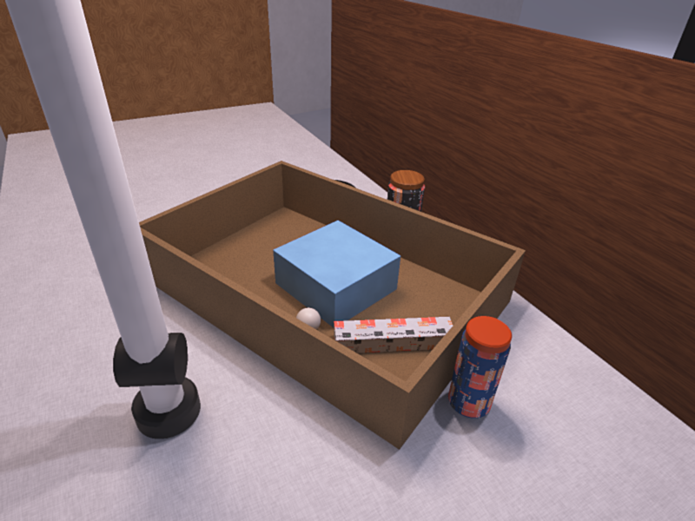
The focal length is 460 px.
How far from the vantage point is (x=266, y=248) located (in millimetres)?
1011

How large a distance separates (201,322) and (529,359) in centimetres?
56.9

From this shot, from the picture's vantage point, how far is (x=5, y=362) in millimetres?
734

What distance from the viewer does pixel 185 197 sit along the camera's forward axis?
1197 millimetres

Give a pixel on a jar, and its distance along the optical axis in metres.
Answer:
(479, 366), 0.607 metres

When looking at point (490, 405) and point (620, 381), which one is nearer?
point (490, 405)

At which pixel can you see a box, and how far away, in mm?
(336, 271), 816 mm

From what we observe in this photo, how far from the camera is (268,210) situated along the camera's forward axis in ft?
3.691

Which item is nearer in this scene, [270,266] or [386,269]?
[386,269]

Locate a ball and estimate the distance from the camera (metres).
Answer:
(309, 317), 0.779 metres

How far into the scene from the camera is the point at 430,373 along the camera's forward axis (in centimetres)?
60.9

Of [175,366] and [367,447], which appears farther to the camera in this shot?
[367,447]

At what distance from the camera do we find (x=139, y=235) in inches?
19.47

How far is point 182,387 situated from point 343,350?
24.3 centimetres

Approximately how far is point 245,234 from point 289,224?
0.108 meters

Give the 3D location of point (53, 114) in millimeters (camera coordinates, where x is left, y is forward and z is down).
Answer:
(252, 396, -125)

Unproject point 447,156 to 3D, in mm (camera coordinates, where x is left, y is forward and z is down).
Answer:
(-310, 1426, -320)

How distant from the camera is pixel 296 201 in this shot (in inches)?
44.31

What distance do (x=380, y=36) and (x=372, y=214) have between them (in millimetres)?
887

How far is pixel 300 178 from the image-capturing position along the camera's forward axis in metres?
1.081
